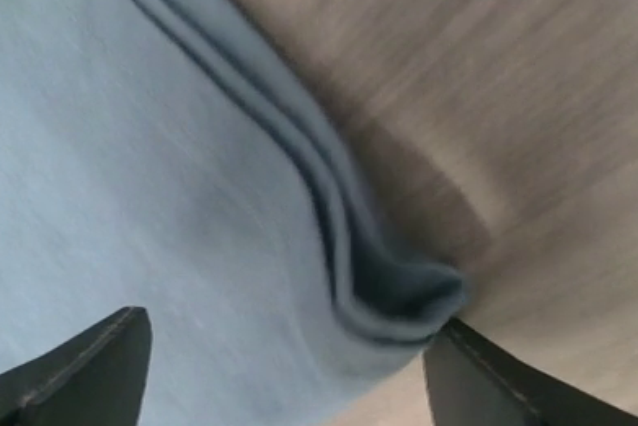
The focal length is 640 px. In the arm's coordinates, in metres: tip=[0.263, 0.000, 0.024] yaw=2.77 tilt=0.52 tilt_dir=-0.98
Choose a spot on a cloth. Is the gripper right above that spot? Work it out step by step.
Cloth: at (36, 131)
Spot straight below the gripper: (304, 297)
Error right in the picture ≈ -0.082 m
Error up in the picture ≈ 0.028 m
Picture right, in the arm's axes = (cos(yaw), sin(yaw)) = (cos(2.77), sin(2.77)) = (-0.932, 0.363)
Picture up, in the arm's axes = (-sin(yaw), cos(yaw)) = (-0.363, -0.932)
Move = error right × picture right + error up × picture up = -0.082 × (-0.932, 0.363) + 0.028 × (-0.363, -0.932) = (0.066, -0.056) m
Target = tip + move = (0.263, 0.000) + (0.066, -0.056) = (0.329, -0.056) m
Distance to move = √(0.066² + (-0.056)²) = 0.087 m
Lined up (within 0.02 m)? 0.087 ≥ 0.02, so no
